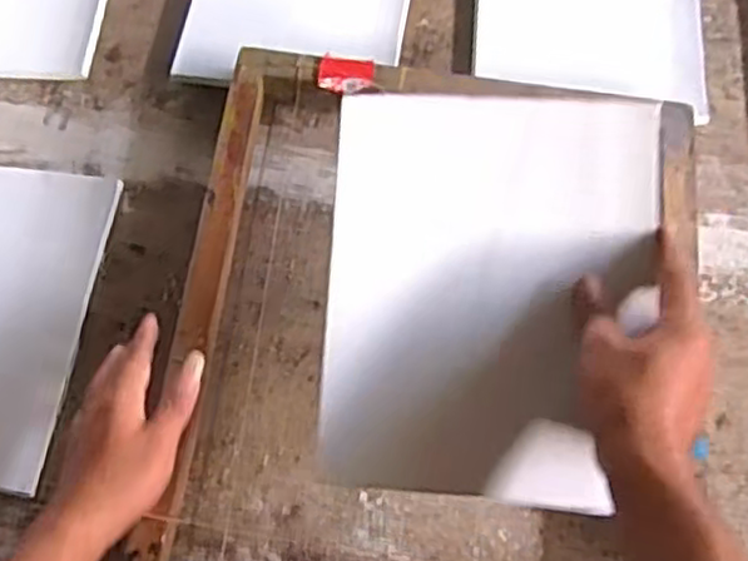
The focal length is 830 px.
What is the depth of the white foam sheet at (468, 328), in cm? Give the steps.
Edge pixels: (493, 96), (493, 501)
Real size: about 27.3 cm
Apparent size = 501 - 96 = 405 px
Distance from the camera = focal length * real size / apparent size = 830 * 27.3 / 405 = 55.9 cm
